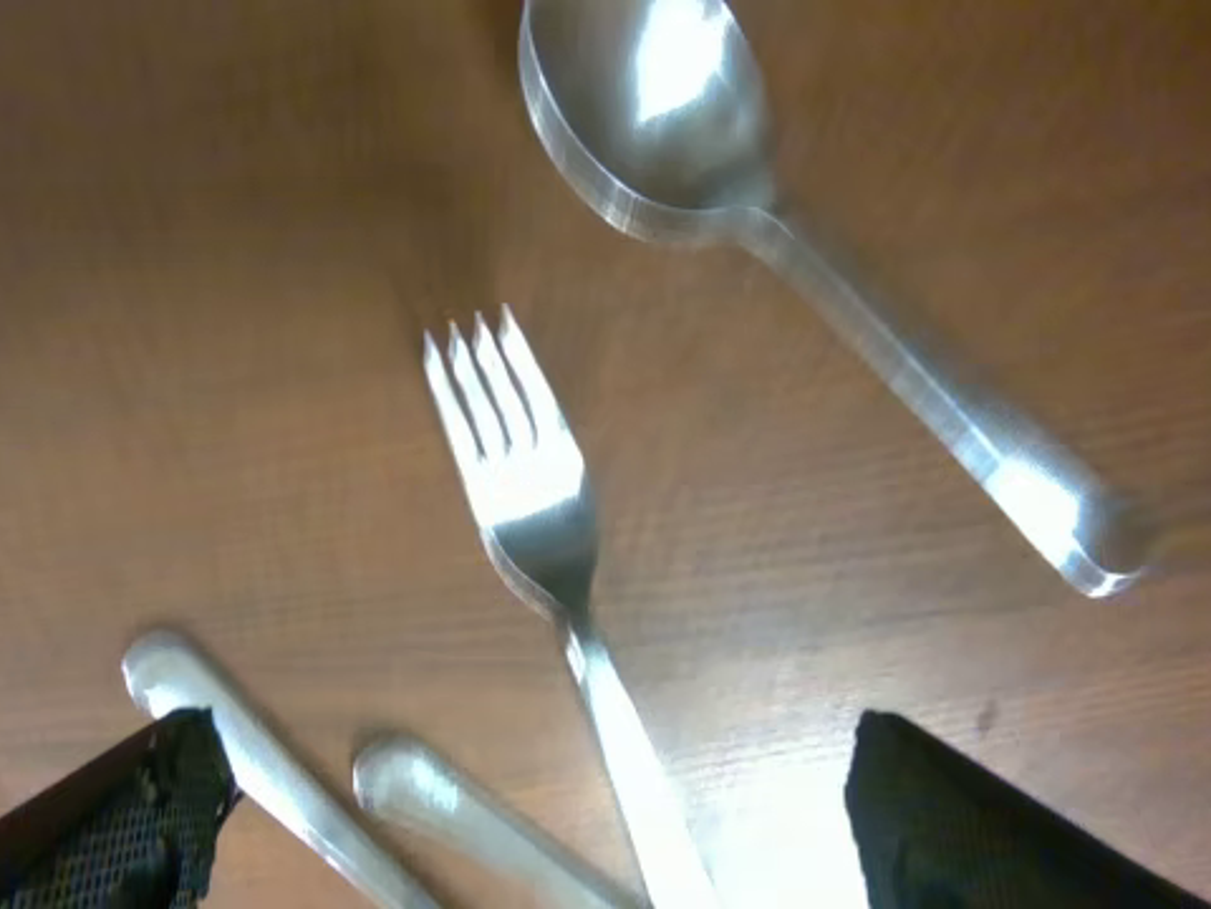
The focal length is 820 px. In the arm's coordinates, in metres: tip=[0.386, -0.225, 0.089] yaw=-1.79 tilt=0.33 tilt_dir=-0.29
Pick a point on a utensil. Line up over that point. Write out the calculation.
Utensil: at (639, 71)
Where the gripper would land: (519, 558)
Offset right in the picture ≈ 0.026 m
Offset up in the picture ≈ 0.109 m
Picture right, in the arm's axes = (cos(yaw), sin(yaw)) = (cos(-1.79), sin(-1.79)) = (-0.217, -0.976)
Picture up, in the arm's axes = (-sin(yaw), cos(yaw)) = (0.976, -0.217)
Move = offset right · picture right + offset up · picture up = 0.026 · (-0.217, -0.976) + 0.109 · (0.976, -0.217) = (0.101, -0.049) m
Goal = tip + move = (0.386, -0.225) + (0.101, -0.049) = (0.487, -0.274) m
Length of the move = √(0.101² + (-0.049)²) = 0.112 m
Lined up to begin with (within 0.02 m)? 0.112 ≥ 0.02, so no
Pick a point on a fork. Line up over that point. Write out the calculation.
Fork: at (520, 465)
Where the gripper would land: (519, 558)
Offset right in the picture ≈ 0.000 m
Offset up in the picture ≈ 0.023 m
Picture right, in the arm's axes = (cos(yaw), sin(yaw)) = (cos(-1.79), sin(-1.79)) = (-0.217, -0.976)
Picture up, in the arm's axes = (-sin(yaw), cos(yaw)) = (0.976, -0.217)
Move = offset right · picture right + offset up · picture up = 0.000 · (-0.217, -0.976) + 0.023 · (0.976, -0.217) = (0.022, -0.005) m
Goal = tip + move = (0.386, -0.225) + (0.022, -0.005) = (0.408, -0.230) m
Length of the move = √(0.022² + (-0.005)²) = 0.023 m
Lined up to begin with (within 0.02 m)? 0.023 ≥ 0.02, so no
